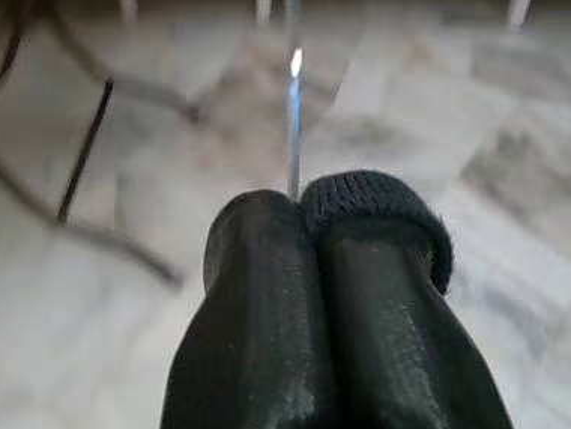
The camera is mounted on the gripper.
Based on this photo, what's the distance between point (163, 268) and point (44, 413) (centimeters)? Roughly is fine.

28 cm

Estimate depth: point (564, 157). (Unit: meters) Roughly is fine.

1.33 m

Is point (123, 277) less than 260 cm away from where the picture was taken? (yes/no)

yes

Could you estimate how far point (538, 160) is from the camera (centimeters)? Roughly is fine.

132 cm

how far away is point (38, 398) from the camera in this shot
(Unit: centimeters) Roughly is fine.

90 cm

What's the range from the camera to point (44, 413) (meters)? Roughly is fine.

0.89 m

